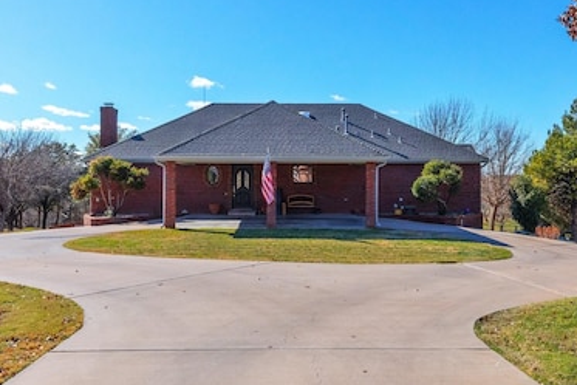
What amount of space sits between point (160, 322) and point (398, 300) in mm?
3814

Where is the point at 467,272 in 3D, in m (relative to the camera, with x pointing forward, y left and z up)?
(11.95, -3.89, -1.73)

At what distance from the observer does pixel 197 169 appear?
25900 mm

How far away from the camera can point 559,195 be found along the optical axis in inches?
911

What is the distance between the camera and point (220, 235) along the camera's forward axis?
18304 millimetres

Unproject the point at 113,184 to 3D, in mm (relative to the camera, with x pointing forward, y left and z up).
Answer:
(25072, 8078, 385)

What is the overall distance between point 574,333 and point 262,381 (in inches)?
170

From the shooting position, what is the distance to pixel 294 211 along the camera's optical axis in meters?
25.8

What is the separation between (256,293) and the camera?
9.44 metres

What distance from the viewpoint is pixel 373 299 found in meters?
9.04

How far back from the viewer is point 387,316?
7.84 meters

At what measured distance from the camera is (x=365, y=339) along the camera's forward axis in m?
6.66

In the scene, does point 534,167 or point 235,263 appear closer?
point 235,263

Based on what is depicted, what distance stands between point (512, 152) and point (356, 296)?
40.6m

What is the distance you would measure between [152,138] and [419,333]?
2352 cm

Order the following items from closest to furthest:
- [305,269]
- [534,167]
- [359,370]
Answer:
[359,370] < [305,269] < [534,167]

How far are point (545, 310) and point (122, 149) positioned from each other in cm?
2266

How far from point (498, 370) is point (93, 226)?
68.1ft

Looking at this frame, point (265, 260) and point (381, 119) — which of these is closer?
point (265, 260)

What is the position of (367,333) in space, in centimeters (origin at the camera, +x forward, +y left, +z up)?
(694, -99, -175)

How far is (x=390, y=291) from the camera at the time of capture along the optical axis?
9719mm

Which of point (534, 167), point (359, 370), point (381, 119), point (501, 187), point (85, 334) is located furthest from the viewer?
point (501, 187)

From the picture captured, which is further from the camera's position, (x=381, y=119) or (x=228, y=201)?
(x=381, y=119)
